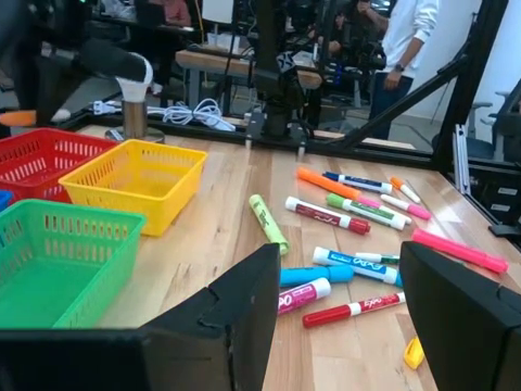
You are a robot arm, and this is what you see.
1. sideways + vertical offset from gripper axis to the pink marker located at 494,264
right: 8.6 inches / down: 6.8 inches
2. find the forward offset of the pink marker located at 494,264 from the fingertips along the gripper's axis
11.4 inches
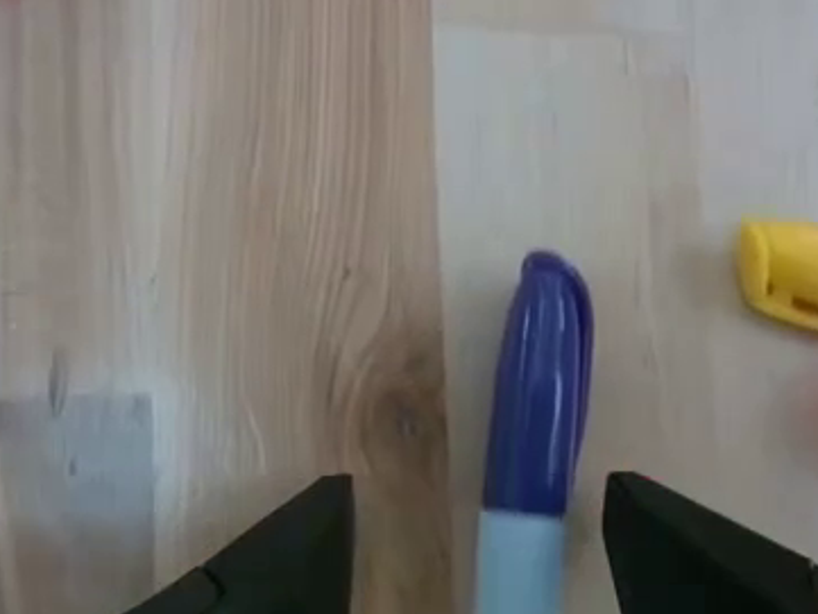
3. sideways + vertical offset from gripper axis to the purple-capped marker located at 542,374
right: 0.3 inches / up: 0.8 inches
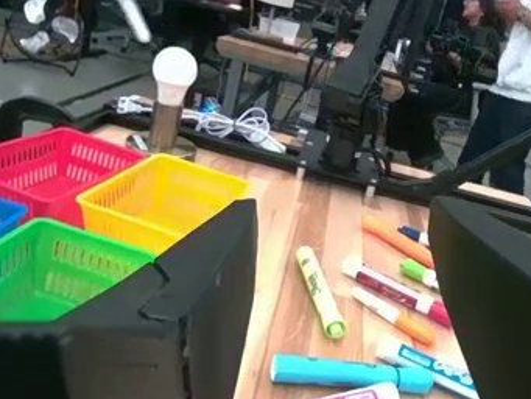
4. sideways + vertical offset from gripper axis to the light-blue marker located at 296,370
left: 0.6 inches / down: 8.6 inches
